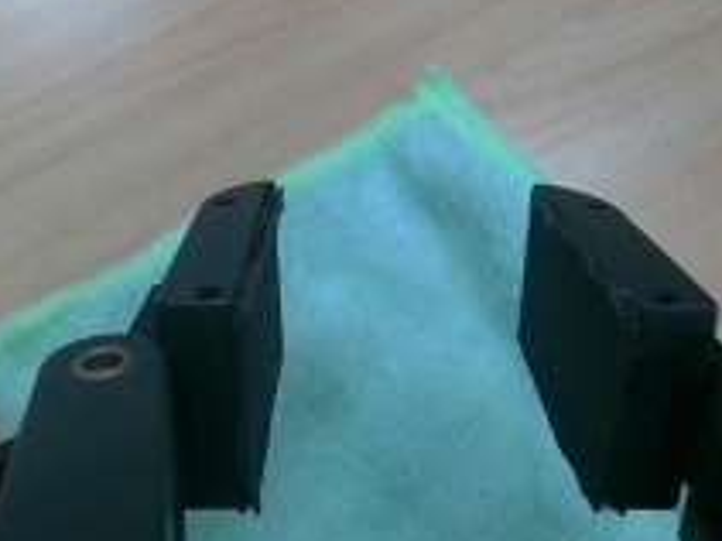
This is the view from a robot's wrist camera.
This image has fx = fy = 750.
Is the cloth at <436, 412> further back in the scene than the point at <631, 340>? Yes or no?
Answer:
Yes
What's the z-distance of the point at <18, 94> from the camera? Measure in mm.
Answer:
171
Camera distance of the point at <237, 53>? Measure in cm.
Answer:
18.3
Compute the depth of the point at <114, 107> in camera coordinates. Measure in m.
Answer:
0.172
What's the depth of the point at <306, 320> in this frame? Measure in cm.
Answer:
14.5
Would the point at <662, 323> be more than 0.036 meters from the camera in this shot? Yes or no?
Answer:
Yes
